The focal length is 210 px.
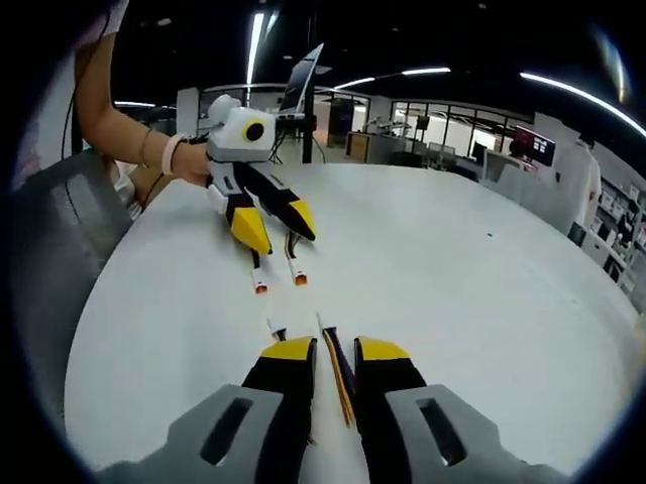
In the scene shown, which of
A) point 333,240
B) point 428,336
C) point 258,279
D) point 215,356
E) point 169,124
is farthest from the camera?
point 169,124

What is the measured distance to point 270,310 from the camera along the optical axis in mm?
156

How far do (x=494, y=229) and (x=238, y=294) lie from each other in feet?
1.498

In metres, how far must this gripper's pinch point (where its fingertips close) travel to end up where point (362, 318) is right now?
0.032

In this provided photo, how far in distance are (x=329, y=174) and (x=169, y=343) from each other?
1.636 feet

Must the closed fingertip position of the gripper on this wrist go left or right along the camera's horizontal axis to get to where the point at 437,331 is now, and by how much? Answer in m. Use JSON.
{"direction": "right", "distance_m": 0.074}

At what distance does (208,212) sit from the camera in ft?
0.972

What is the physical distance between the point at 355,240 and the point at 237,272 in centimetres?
13.9

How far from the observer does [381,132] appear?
480.7 centimetres

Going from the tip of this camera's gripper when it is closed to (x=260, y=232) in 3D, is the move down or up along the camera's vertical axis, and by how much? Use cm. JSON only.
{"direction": "up", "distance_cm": 6.8}

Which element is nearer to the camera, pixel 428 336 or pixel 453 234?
pixel 428 336

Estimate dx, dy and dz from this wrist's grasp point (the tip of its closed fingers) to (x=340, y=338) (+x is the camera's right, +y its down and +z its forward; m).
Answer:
(-0.004, 0.008, 0.012)

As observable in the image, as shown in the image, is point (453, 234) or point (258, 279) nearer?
point (258, 279)

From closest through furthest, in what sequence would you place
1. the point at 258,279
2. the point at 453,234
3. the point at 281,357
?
the point at 281,357, the point at 258,279, the point at 453,234

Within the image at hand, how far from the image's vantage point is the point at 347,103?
491.1 centimetres

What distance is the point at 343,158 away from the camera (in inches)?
184.74

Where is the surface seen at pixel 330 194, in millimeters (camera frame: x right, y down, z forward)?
(1, -98, 392)

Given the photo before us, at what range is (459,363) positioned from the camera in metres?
0.118

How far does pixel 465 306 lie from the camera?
0.554 ft

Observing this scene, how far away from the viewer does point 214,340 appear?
4.88 inches

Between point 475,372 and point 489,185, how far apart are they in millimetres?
2310

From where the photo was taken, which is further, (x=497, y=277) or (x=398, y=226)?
(x=398, y=226)

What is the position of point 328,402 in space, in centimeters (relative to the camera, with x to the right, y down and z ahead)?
(-0.1, 8.9, 9.8)

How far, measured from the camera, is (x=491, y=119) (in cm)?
348.7

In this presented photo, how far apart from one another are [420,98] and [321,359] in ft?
22.307

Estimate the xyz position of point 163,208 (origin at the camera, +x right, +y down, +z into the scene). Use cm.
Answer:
(-31.2, -7.2, 30.5)

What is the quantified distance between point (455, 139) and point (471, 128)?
1.919 ft
